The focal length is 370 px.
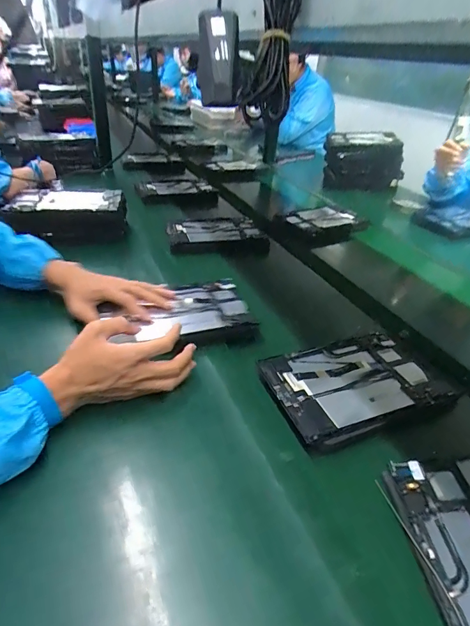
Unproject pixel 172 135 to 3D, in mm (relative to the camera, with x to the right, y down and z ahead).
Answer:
(-408, -1164, 2449)

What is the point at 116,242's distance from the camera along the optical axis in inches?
39.15

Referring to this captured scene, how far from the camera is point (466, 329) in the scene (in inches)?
56.38

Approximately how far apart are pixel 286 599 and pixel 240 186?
59.87 inches

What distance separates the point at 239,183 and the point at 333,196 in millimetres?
422

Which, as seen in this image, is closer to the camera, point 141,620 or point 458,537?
point 141,620

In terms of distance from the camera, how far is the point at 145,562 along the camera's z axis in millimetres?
341

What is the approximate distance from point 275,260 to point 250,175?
84.3 centimetres

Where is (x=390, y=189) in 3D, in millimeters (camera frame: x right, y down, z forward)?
(556, -443, 1340)

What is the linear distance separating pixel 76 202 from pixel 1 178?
0.23 metres

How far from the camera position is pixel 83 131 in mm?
1618

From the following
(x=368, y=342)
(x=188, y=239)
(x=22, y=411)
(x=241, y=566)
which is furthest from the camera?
(x=188, y=239)

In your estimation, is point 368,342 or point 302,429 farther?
point 368,342

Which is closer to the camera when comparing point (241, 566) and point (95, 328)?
point (241, 566)

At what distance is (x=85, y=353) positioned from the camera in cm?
45.2

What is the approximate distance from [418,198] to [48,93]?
7.607 feet

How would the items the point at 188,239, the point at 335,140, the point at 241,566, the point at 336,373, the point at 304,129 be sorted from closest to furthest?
the point at 241,566
the point at 336,373
the point at 188,239
the point at 335,140
the point at 304,129

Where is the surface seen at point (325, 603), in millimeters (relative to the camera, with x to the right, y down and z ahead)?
(77, 247, 320)

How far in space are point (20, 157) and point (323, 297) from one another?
4.618 feet

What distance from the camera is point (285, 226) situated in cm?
104.5

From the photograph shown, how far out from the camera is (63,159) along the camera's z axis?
1409 mm

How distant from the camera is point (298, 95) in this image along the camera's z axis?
1.77 metres

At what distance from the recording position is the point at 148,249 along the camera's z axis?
1.01 m
